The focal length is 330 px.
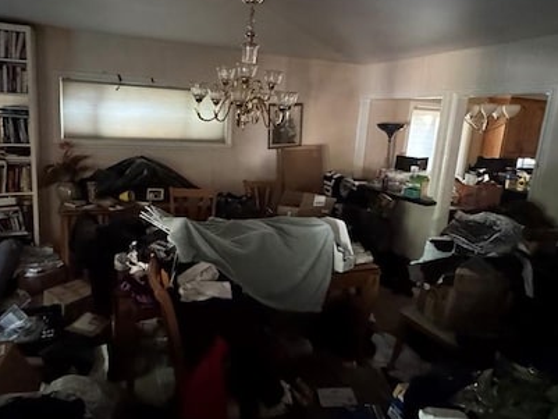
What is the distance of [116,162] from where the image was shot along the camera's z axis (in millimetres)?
2443

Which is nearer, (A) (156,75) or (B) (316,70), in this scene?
(A) (156,75)

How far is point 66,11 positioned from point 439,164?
2.67 metres

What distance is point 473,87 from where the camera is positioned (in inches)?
86.7

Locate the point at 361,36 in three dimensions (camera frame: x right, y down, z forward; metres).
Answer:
(0.54, -1.20, 2.31)

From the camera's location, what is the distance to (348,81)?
3.21 meters

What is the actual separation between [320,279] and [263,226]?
0.37 metres

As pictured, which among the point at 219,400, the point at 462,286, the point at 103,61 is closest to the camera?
the point at 219,400

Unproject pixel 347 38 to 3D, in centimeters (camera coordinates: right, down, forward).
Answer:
(47, -124, 238)

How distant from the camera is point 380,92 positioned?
2995mm

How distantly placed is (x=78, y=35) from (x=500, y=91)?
2.78m

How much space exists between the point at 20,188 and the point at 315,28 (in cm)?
229

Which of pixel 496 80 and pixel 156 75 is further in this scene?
pixel 156 75

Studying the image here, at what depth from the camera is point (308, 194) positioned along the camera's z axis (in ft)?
9.34

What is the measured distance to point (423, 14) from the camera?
5.89ft

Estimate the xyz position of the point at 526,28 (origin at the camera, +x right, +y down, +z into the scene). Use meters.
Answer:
(1.21, -0.92, 1.80)

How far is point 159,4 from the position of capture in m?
1.76

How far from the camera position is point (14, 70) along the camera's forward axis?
186cm

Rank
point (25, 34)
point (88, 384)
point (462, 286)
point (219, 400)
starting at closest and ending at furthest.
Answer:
point (88, 384) → point (219, 400) → point (462, 286) → point (25, 34)

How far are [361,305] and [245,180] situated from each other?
5.24 ft

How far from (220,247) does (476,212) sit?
1.50 metres

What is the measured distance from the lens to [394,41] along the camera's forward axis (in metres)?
2.28

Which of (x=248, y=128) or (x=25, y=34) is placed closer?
(x=25, y=34)
